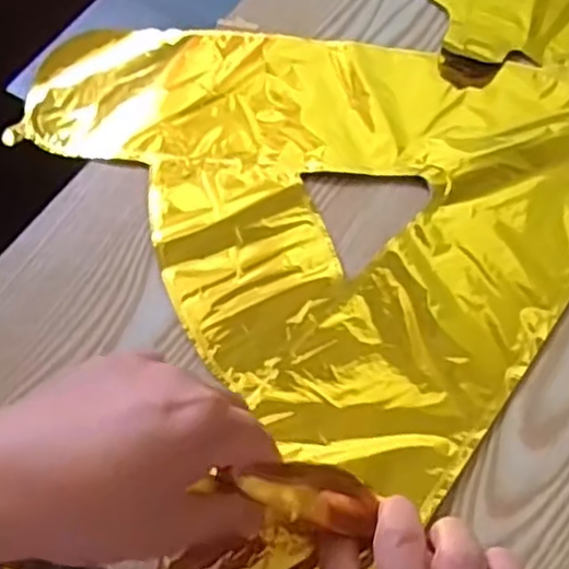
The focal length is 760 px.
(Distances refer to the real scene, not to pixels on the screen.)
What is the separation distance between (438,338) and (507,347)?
1.43 inches

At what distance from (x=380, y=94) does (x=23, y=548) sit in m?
0.343

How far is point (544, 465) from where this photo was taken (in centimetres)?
36.8

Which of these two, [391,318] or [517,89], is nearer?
[391,318]

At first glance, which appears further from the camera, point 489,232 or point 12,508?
point 489,232

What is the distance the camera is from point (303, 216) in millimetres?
440

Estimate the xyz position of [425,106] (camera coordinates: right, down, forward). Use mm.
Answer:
(88, -110, 474)

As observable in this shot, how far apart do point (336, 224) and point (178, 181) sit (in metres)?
0.095

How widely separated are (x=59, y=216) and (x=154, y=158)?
2.59 inches

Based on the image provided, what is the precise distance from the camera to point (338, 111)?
472 mm

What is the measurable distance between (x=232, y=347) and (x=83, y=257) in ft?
0.339

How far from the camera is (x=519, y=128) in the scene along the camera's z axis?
1.519ft

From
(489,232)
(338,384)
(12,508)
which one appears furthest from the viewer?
(489,232)

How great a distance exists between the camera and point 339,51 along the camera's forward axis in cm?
49.9

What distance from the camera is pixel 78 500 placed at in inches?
9.66

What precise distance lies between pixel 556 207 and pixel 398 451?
0.176 m

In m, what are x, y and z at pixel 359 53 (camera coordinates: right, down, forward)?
(0.049, -0.149, 0.497)

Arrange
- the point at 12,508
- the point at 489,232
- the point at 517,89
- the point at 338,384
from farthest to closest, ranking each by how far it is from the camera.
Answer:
the point at 517,89 → the point at 489,232 → the point at 338,384 → the point at 12,508

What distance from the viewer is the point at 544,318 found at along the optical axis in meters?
0.405

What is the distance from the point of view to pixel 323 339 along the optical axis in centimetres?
40.3

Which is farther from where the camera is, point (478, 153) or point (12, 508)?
point (478, 153)

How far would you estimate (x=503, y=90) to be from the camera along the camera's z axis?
0.480 m

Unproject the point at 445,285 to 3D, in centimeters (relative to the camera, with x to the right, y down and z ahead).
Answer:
(8.8, 0.1, 41.3)
